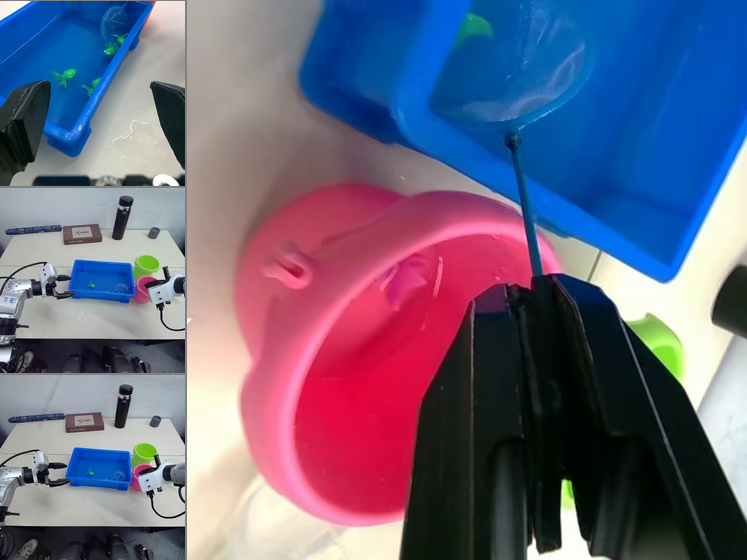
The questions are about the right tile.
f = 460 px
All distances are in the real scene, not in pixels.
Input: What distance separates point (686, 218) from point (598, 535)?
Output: approx 20 centimeters
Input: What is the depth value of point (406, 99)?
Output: About 11 centimeters.
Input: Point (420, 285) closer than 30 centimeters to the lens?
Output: yes
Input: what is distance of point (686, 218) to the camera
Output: Close to 23 centimeters.
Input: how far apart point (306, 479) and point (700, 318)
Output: Best guess: 45 centimeters.
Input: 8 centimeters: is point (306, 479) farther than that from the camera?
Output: yes
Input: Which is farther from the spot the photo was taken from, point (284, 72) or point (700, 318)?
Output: Point (700, 318) is further away.
